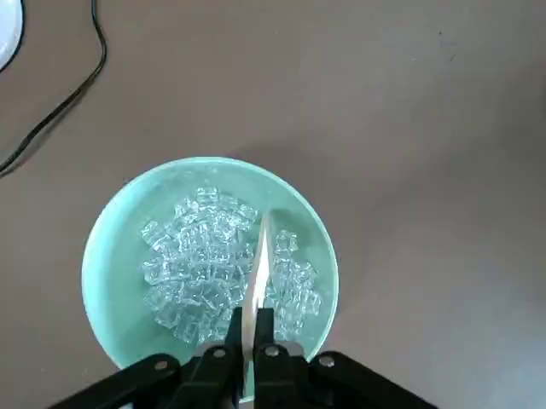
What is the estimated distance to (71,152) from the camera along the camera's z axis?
1.118 ft

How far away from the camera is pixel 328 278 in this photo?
0.263 meters

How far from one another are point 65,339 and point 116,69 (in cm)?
29.4

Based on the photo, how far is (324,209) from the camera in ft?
1.144

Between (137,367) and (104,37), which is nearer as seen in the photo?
(137,367)

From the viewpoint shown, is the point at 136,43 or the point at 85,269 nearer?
the point at 85,269

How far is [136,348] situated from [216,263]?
0.317 feet

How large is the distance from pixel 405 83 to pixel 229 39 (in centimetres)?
18.4

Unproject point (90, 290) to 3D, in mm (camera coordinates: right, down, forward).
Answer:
(-144, 67, 257)

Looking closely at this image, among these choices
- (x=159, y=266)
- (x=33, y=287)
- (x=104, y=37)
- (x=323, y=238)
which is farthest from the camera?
(x=33, y=287)

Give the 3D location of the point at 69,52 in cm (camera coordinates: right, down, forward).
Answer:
(-20.6, -15.5, 33.0)

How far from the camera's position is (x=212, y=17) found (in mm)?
329

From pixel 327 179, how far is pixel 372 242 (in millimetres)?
83

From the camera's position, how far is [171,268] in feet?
1.013

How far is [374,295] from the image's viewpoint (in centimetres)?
35.8

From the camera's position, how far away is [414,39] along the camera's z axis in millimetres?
332

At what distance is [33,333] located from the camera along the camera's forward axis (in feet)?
1.168

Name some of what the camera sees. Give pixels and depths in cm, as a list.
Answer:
- big bowl [115, 256]: 28.0 cm
- spoon [260, 277]: 16.1 cm
